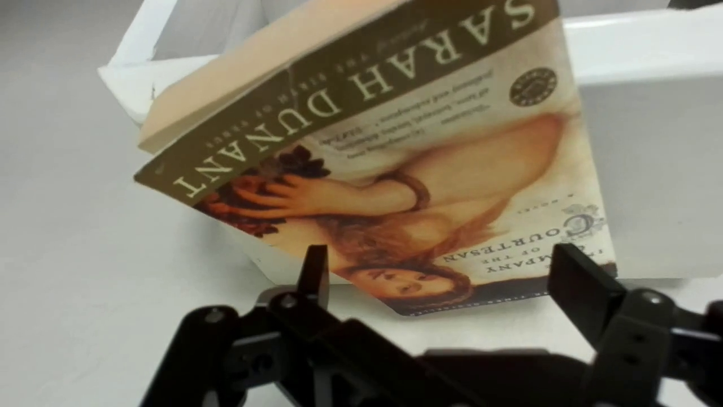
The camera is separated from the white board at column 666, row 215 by 21 centimetres.
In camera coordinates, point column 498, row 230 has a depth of 18 centimetres.
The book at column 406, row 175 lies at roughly 15 centimetres from the camera.
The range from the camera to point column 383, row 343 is 9 centimetres.
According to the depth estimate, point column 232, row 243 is 34 centimetres from the camera.
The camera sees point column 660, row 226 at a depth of 22 centimetres.
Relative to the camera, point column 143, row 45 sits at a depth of 18 centimetres.
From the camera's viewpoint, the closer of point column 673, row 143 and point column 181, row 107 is point column 181, row 107.
